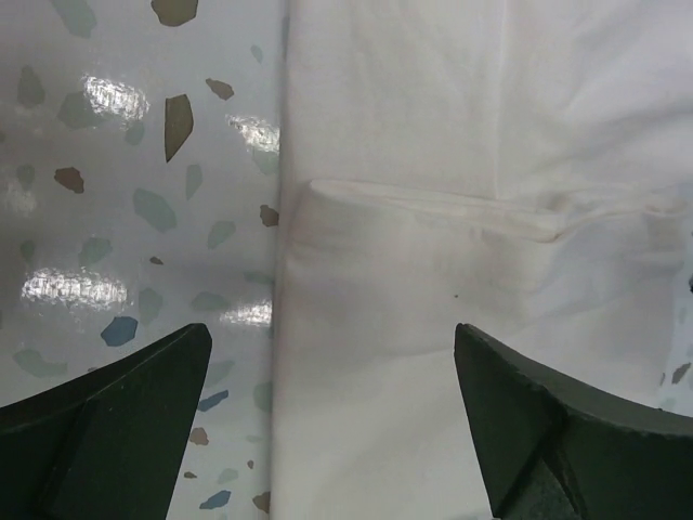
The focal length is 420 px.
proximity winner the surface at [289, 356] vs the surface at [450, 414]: the surface at [289, 356]
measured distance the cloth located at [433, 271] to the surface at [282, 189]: 9 cm
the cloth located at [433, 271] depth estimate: 22 cm
